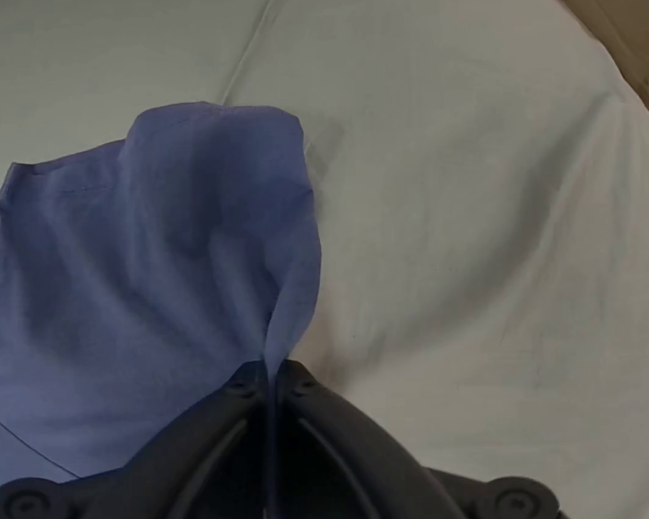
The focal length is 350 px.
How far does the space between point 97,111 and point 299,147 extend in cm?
12.4

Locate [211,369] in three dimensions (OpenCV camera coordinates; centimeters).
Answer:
(-4.2, 4.3, 12.4)

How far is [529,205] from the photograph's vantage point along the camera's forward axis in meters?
0.157

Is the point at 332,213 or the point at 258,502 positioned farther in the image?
the point at 332,213

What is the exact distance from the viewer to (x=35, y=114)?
0.508 ft

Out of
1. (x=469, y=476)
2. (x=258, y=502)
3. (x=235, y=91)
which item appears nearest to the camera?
(x=258, y=502)

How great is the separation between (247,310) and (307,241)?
0.120ft

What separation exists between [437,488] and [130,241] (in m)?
0.142

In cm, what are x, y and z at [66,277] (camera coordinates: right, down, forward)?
(-11.8, 1.1, 12.9)

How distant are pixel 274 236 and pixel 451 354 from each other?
3.41 inches

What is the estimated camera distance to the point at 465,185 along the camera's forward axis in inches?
6.20

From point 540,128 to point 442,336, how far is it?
0.146 m

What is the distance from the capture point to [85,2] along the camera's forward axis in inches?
8.06

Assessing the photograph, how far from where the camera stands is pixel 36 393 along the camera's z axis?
0.110m

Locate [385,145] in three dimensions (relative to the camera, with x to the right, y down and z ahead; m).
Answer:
(0.031, -0.054, 0.161)

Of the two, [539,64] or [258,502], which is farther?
[539,64]

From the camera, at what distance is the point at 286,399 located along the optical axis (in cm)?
8.5

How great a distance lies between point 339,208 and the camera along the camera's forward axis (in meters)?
0.147

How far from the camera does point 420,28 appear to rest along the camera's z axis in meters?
0.203

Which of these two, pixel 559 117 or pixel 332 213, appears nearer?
pixel 332 213

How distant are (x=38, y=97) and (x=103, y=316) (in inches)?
6.69

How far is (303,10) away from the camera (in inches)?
7.90

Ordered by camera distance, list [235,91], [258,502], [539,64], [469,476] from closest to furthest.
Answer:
1. [258,502]
2. [469,476]
3. [235,91]
4. [539,64]
